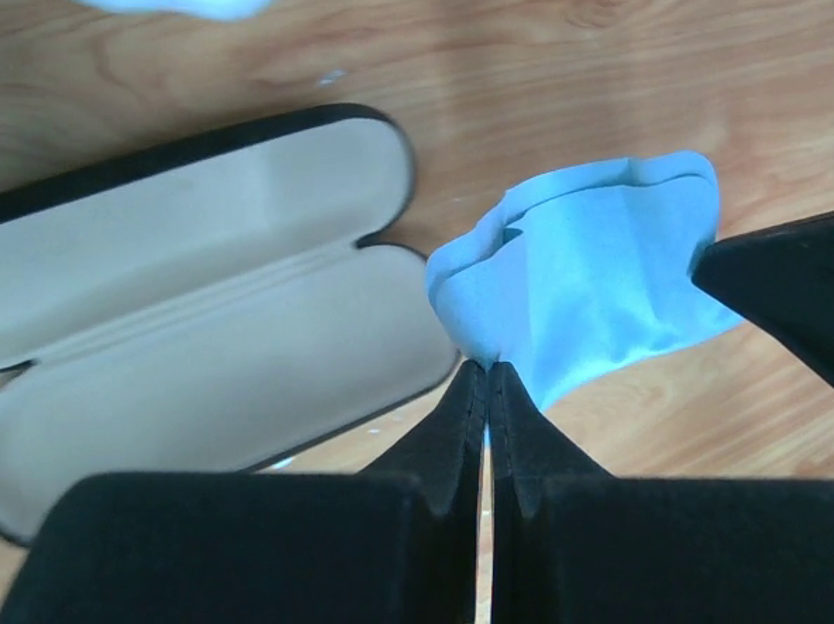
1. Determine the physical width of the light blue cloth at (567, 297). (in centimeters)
5.9 centimeters
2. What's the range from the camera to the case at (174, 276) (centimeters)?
21.3 centimeters
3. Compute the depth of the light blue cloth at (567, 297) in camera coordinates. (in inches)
6.5 inches
